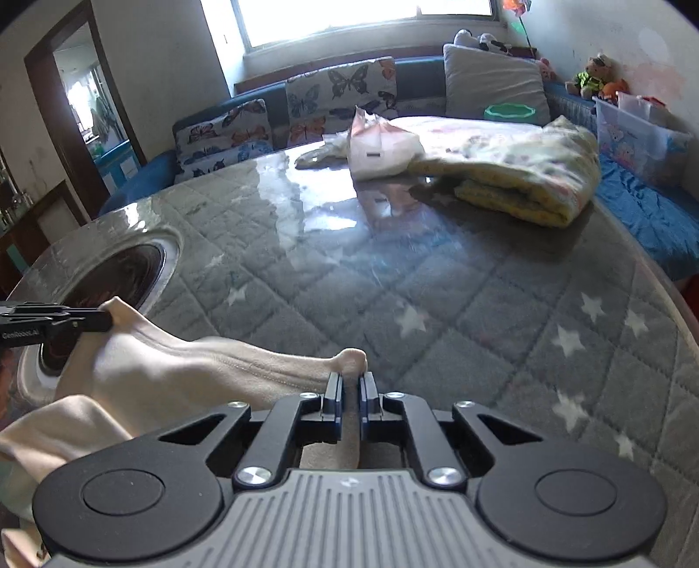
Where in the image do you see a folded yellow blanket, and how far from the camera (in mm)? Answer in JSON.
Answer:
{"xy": [516, 175], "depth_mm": 239}

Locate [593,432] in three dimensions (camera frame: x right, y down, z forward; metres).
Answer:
(0.127, 0.068, 0.124)

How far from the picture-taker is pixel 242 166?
53.0 centimetres

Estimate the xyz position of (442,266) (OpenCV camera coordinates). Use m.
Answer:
(0.070, -0.026, 0.235)

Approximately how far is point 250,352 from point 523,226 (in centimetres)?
24.1

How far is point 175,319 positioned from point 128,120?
235.5 centimetres

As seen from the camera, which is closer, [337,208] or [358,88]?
[337,208]

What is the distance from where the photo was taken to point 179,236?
15.05 inches

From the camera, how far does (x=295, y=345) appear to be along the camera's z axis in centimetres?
21.0

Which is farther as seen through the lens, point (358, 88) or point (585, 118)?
point (358, 88)

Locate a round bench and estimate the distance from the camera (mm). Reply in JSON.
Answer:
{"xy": [437, 280], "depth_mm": 227}

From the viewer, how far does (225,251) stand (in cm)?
31.9

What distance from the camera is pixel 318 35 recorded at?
5.911ft

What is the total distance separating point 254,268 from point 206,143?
1744 millimetres

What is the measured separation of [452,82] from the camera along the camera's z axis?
1393 mm

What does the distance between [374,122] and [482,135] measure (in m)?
0.169

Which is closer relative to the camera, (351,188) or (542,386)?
(542,386)

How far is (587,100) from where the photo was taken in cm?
104.2

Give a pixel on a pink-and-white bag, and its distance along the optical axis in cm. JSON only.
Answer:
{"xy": [380, 149], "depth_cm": 33.7}

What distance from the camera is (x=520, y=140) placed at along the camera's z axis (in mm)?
307
